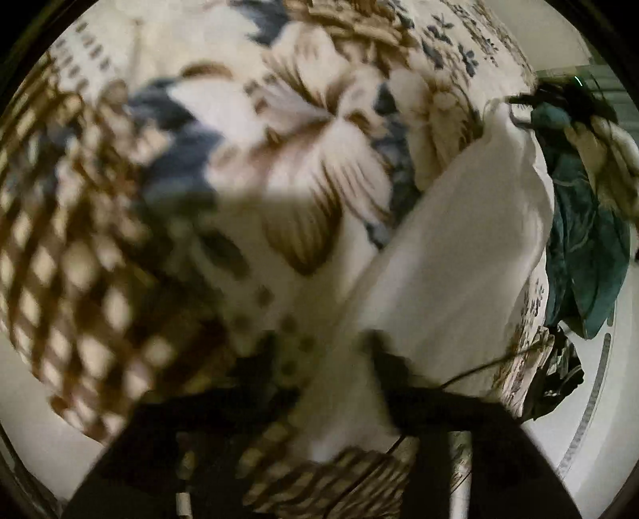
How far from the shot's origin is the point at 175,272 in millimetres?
97

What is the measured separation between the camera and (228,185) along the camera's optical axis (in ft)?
0.341

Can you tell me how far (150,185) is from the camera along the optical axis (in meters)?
0.086

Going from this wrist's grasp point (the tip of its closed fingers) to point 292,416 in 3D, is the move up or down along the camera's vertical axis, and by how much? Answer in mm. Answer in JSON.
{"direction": "down", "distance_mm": 54}

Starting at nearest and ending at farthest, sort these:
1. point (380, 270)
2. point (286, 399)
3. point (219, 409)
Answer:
point (219, 409) → point (286, 399) → point (380, 270)

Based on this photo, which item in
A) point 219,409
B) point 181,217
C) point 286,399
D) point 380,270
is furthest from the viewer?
point 380,270

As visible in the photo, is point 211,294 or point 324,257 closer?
point 211,294

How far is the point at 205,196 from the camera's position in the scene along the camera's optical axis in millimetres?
100

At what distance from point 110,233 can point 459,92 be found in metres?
0.336

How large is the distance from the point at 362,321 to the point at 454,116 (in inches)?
8.81

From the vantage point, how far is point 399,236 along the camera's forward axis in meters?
0.157

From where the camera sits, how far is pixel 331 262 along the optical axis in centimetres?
13.6

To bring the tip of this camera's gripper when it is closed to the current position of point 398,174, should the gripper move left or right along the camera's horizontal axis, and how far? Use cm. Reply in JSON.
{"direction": "right", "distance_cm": 5.4}

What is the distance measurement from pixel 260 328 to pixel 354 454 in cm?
13.6

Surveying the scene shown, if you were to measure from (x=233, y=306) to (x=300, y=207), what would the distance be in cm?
6.0

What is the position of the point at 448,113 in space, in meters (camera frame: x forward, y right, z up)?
(0.181, 0.126, 0.154)

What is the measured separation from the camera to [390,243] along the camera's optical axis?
0.155 meters

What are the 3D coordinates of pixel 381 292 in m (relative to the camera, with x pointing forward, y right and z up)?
(0.151, 0.038, -0.014)

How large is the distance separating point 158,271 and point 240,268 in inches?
1.56

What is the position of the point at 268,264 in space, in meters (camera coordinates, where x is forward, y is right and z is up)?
(0.119, -0.025, 0.003)

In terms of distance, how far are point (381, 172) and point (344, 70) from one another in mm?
77

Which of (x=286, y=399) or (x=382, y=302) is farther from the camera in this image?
(x=382, y=302)

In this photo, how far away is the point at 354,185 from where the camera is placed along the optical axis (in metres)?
0.136

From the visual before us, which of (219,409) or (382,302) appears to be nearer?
(219,409)

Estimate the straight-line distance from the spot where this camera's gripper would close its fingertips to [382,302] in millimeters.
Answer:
48

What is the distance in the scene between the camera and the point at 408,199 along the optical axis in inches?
6.30

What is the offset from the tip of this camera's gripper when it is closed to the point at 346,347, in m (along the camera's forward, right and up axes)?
(0.015, 0.016, -0.013)
